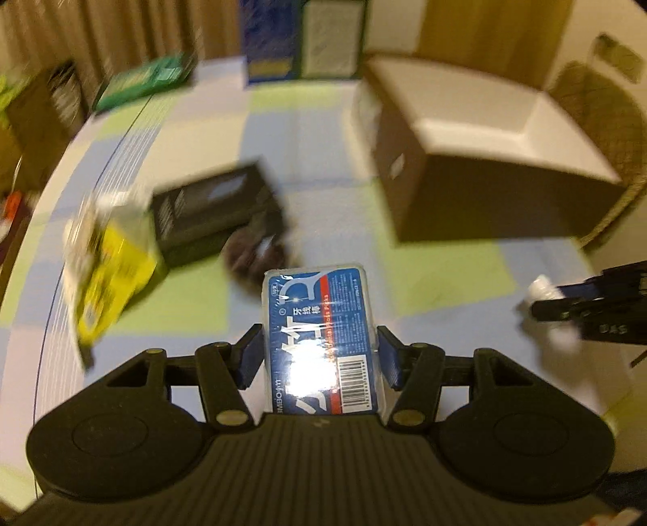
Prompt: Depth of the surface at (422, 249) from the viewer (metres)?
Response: approximately 0.298 metres

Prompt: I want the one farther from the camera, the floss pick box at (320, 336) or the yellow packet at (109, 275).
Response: the yellow packet

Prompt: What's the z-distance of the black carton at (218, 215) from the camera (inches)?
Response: approximately 10.0 inches

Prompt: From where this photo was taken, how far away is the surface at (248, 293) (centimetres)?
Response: approximately 26.0 centimetres

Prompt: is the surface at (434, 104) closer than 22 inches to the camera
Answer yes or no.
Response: yes

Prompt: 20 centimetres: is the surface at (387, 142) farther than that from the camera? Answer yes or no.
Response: yes

